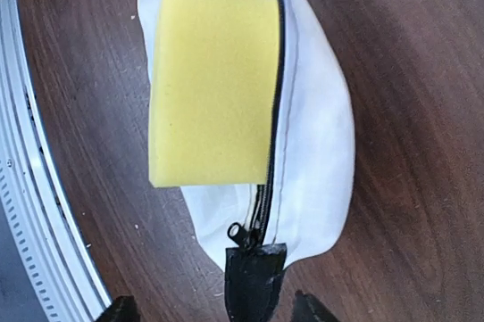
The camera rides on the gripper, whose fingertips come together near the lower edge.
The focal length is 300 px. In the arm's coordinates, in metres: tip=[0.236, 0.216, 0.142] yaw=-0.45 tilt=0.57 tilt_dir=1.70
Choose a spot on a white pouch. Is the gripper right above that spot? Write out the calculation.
White pouch: pixel (254, 229)
Spot straight below the gripper: (231, 290)
Gap right in the image ≈ 0.007 m
Gap up in the image ≈ 0.024 m
Image right, in the arm's axes = (cos(yaw), sin(yaw)) = (cos(-0.45), sin(-0.45)) = (0.900, -0.435)
Image up, in the arm's axes = (-sin(yaw), cos(yaw)) = (0.435, 0.900)
Move = gap right × image right + gap up × image up = 0.007 × (0.900, -0.435) + 0.024 × (0.435, 0.900) = (0.017, 0.019) m
Target = tip + move = (0.236, 0.216) + (0.017, 0.019) = (0.253, 0.235) m
Length of the move = √(0.017² + 0.019²) = 0.025 m
Lined up (within 0.02 m)? 0.025 ≥ 0.02, so no
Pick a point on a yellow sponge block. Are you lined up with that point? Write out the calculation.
Yellow sponge block: pixel (216, 53)
Spot straight below the gripper: (231, 290)
Gap right in the image ≈ -0.003 m
Gap up in the image ≈ 0.094 m
Image right, in the arm's axes = (cos(yaw), sin(yaw)) = (cos(-0.45), sin(-0.45)) = (0.900, -0.435)
Image up, in the arm's axes = (-sin(yaw), cos(yaw)) = (0.435, 0.900)
Move = gap right × image right + gap up × image up = -0.003 × (0.900, -0.435) + 0.094 × (0.435, 0.900) = (0.038, 0.086) m
Target = tip + move = (0.236, 0.216) + (0.038, 0.086) = (0.274, 0.302) m
Length of the move = √(0.038² + 0.086²) = 0.094 m
Lined up (within 0.02 m)? 0.094 ≥ 0.02, so no
